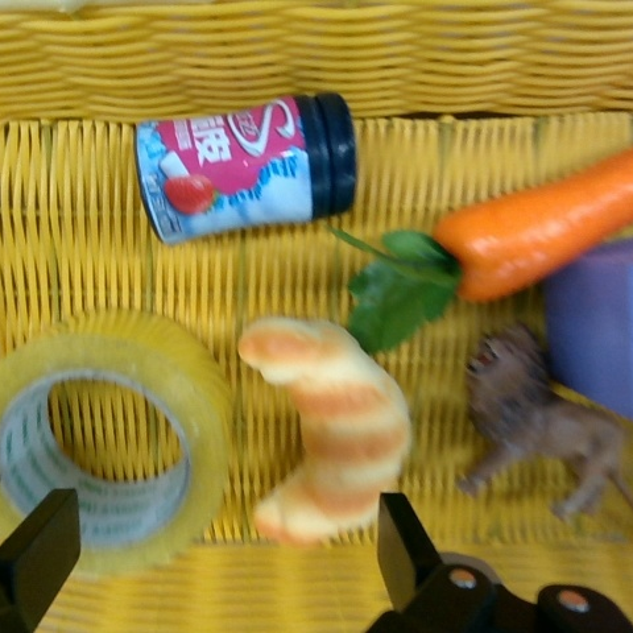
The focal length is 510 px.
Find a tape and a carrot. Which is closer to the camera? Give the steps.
Tape: pixel (139, 524), depth: about 22.7 cm
Carrot: pixel (508, 240), depth: about 19.6 cm
Compare the depths: 19.6 < 22.7
Closer to the camera: carrot
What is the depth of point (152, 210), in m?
0.188
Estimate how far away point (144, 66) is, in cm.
17.9
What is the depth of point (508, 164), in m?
0.222
